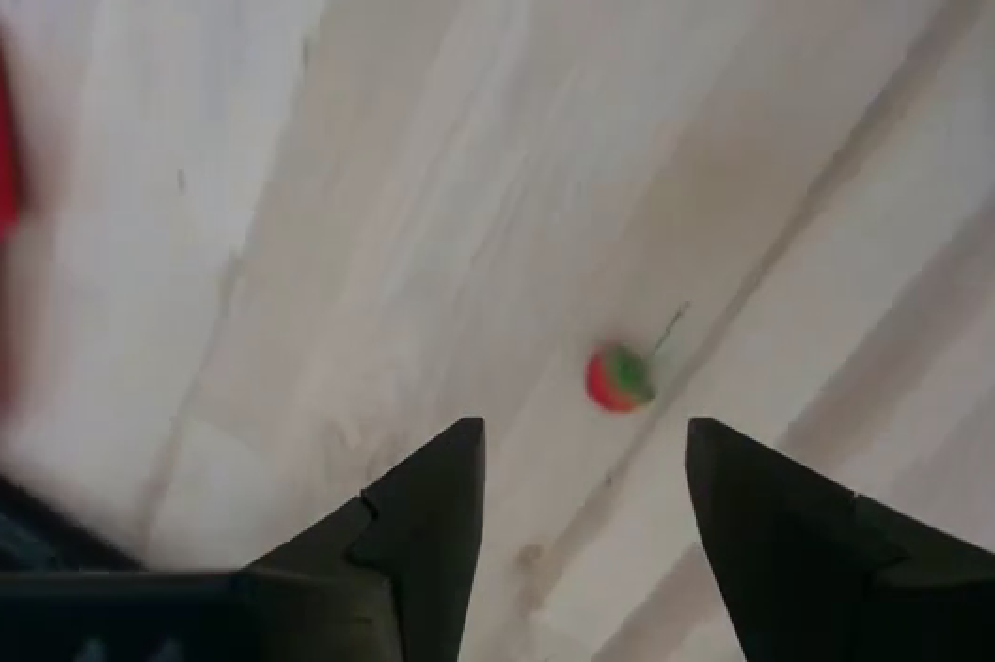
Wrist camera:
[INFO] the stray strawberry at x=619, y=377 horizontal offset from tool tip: right 2.1 cm
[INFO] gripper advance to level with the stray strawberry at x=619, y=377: 11.7 cm
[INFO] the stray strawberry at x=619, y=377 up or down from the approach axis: down
